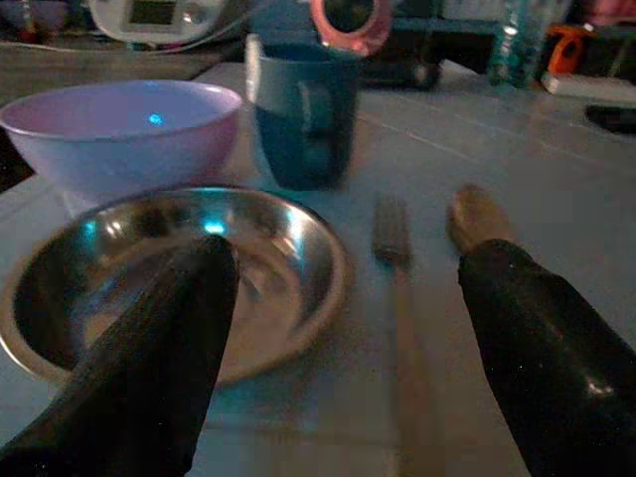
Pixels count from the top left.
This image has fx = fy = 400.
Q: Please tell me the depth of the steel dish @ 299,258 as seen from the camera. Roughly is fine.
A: about 198mm
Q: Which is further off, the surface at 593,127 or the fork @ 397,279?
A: the surface at 593,127
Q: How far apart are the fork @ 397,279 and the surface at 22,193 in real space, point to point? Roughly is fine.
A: about 249mm
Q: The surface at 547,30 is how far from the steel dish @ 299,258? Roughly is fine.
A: about 573mm
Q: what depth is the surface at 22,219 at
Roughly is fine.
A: about 235mm
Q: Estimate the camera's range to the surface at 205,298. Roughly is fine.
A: about 78mm
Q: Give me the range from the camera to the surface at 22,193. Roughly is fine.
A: about 265mm
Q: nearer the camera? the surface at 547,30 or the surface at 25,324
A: the surface at 25,324
